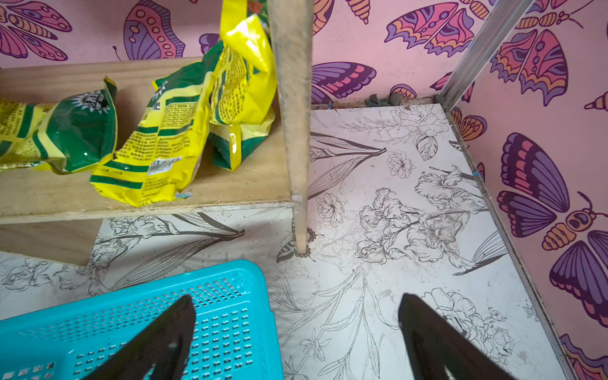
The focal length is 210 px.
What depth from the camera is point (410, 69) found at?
1.605ft

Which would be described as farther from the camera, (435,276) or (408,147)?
(408,147)

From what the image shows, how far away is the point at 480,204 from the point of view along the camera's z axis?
40.3 cm

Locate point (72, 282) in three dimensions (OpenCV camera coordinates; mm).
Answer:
(-386, 154, 363)

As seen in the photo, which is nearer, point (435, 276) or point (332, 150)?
point (435, 276)

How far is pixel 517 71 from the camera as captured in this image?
386 mm

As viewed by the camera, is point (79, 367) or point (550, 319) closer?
point (79, 367)

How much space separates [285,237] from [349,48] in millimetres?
385

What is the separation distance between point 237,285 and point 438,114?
1.782 feet

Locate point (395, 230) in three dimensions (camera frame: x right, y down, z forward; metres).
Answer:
(0.175, 0.075, 0.387)

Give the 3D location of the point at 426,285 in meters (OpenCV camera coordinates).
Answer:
(0.207, 0.150, 0.346)

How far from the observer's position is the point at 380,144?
471 millimetres

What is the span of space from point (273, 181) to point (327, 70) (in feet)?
1.276

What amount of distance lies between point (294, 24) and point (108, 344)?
461 mm

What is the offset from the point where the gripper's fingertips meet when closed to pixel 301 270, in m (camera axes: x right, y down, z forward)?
(0.004, 0.083, 0.265)

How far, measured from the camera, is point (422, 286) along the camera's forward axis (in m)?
0.345

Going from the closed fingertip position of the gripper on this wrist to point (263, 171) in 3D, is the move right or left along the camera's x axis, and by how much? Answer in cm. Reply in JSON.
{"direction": "left", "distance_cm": 3.3}

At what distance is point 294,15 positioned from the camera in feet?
0.233

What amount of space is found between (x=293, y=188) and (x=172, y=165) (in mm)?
92

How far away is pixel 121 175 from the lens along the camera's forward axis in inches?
6.83

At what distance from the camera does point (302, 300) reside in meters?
0.341

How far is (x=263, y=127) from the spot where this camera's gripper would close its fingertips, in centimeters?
13.2

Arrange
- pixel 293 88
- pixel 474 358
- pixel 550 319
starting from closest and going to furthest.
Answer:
pixel 474 358, pixel 293 88, pixel 550 319

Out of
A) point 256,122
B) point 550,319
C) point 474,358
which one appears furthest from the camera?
point 550,319

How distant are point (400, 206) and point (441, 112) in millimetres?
264

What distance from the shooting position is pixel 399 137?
1.566ft

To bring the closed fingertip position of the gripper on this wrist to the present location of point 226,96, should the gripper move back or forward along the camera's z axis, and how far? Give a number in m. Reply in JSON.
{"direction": "forward", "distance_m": 0.049}
